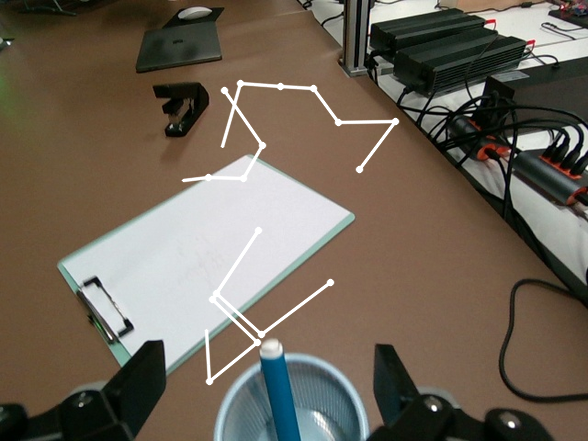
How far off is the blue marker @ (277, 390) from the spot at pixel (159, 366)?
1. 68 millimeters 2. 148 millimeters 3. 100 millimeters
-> 3
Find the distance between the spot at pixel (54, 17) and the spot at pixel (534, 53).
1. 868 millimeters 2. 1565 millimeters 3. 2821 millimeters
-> 2
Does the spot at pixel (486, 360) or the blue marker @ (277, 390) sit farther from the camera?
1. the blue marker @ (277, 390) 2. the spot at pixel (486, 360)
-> 2
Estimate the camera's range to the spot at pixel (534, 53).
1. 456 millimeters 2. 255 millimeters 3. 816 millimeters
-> 3
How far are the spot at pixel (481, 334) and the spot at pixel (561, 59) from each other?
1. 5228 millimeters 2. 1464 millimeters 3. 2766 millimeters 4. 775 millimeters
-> 4
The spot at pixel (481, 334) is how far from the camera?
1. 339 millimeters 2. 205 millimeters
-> 1
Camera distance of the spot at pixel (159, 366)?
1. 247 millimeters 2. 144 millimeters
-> 2
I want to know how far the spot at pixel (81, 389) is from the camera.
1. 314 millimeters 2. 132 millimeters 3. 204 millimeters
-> 1
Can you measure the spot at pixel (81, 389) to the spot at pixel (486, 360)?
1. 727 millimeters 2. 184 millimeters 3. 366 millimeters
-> 3
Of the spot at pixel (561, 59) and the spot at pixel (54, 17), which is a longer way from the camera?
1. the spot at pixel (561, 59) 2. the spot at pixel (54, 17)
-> 2
